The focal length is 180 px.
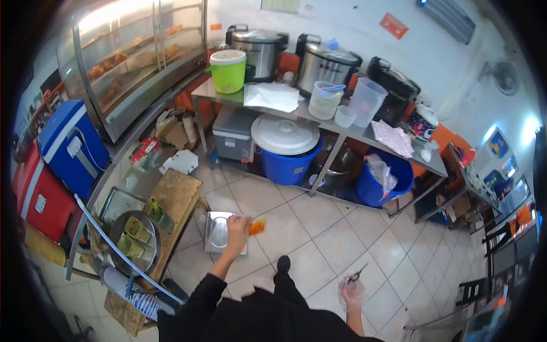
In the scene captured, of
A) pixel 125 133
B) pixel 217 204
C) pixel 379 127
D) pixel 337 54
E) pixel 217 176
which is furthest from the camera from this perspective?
pixel 217 176

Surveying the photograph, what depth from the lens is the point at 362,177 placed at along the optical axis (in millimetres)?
1483

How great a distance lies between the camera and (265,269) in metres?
1.162

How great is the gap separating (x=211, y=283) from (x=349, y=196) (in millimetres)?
1435

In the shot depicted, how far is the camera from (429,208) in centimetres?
143.9

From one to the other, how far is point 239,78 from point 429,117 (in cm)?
142.0

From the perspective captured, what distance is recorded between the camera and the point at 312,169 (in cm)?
145.2

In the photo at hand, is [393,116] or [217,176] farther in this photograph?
[217,176]

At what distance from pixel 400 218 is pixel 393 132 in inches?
39.84

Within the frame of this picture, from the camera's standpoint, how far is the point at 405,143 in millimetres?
907

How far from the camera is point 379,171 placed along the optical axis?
1131 mm

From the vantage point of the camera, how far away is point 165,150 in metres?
1.421

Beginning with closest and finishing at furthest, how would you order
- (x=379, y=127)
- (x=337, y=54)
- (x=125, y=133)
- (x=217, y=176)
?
(x=125, y=133) → (x=337, y=54) → (x=379, y=127) → (x=217, y=176)

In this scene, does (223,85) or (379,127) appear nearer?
(223,85)

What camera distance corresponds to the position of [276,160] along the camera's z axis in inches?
48.31

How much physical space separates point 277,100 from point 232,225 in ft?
2.463

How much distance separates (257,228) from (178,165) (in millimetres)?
1191

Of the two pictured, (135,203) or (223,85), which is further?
(135,203)

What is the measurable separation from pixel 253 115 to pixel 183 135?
75.0cm

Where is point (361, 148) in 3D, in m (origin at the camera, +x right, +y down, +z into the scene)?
(0.742, -0.211, 1.468)

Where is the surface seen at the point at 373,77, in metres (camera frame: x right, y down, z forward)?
(0.612, -0.613, 0.900)

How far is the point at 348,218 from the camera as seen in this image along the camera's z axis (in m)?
1.437

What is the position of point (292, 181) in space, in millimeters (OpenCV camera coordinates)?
(100, 78, 1416)
